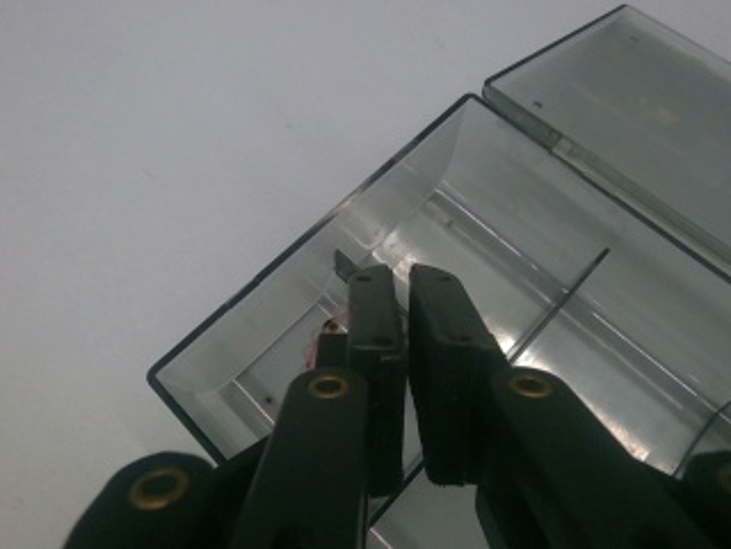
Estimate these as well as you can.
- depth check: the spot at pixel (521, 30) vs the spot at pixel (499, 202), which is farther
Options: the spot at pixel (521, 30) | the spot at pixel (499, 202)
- the spot at pixel (521, 30)
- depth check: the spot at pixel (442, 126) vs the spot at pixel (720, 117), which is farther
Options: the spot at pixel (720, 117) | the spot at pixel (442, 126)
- the spot at pixel (720, 117)
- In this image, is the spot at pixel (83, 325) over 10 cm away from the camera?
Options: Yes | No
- Yes
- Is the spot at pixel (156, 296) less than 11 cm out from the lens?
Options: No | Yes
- No
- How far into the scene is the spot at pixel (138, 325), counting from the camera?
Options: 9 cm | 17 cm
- 17 cm
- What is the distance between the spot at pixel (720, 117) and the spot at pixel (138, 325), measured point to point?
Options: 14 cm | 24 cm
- 24 cm
